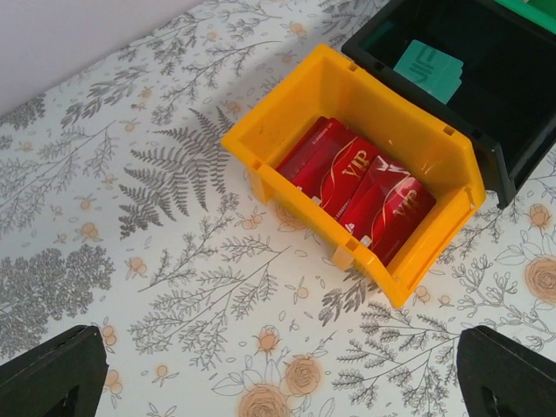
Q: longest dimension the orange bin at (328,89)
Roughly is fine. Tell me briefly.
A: The true length of the orange bin at (328,89), not its pixel size, is 18 centimeters.
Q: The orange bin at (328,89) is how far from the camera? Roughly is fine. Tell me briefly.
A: The distance from the camera to the orange bin at (328,89) is 33 centimeters.
